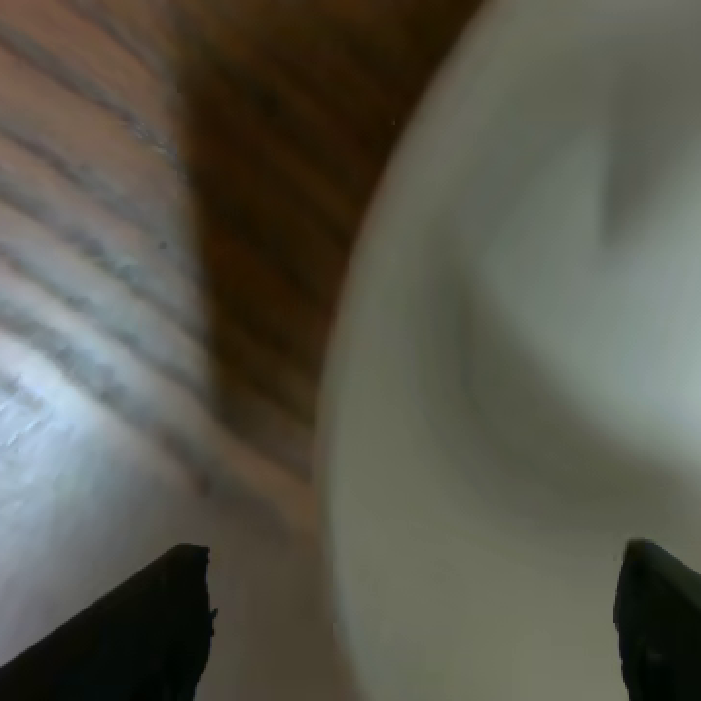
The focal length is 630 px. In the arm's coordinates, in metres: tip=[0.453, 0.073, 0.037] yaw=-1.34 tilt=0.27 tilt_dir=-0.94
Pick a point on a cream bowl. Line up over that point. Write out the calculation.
Cream bowl: at (688, 333)
Going straight down, the gripper lands at: (346, 444)
Offset right in the image ≈ 0.072 m
Offset up in the image ≈ 0.023 m
Image right, in the arm's axes = (cos(yaw), sin(yaw)) = (cos(-1.34), sin(-1.34)) = (0.229, -0.973)
Image up, in the arm's axes = (-sin(yaw), cos(yaw)) = (0.973, 0.229)
Move = offset right × image right + offset up × image up = 0.072 × (0.229, -0.973) + 0.023 × (0.973, 0.229) = (0.039, -0.065) m
New position = tip + move = (0.453, 0.073) + (0.039, -0.065) = (0.492, 0.008) m
Distance to move = √(0.039² + (-0.065)²) = 0.076 m
Lined up to begin with (within 0.02 m)? 0.076 ≥ 0.02, so no
